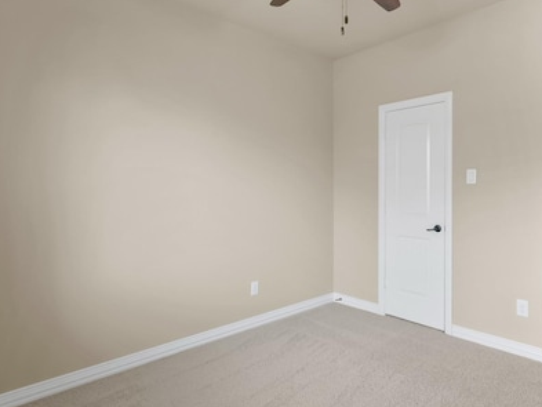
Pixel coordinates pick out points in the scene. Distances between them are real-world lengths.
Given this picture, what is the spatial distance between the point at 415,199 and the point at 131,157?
2411 mm

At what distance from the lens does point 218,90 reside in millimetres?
3239

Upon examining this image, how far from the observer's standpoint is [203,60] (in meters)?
3.15

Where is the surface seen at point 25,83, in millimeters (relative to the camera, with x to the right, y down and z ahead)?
(-1431, -717, 2435)

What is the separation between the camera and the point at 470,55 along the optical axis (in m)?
2.89

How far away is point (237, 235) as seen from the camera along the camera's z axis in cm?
338

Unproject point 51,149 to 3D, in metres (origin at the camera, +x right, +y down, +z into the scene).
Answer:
(-1.33, -0.34, 2.53)

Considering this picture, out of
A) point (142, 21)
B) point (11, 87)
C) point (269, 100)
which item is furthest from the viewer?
point (269, 100)

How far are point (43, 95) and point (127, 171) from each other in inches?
25.9

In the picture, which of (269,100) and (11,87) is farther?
(269,100)

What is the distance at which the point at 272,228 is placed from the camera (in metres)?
3.62

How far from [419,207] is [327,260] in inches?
47.5

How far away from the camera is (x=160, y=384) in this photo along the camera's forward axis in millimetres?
2590

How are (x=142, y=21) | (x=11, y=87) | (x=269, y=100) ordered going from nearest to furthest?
(x=11, y=87)
(x=142, y=21)
(x=269, y=100)

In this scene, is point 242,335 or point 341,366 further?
point 242,335

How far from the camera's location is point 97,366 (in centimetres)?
271

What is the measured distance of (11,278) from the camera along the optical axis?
2.43 m

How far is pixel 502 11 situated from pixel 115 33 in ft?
9.37

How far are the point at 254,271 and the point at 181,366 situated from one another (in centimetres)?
100

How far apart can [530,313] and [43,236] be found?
3352mm

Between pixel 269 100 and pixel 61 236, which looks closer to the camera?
pixel 61 236

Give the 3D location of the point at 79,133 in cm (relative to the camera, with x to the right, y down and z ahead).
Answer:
(-122, -46, 262)

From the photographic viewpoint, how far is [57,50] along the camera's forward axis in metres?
2.53
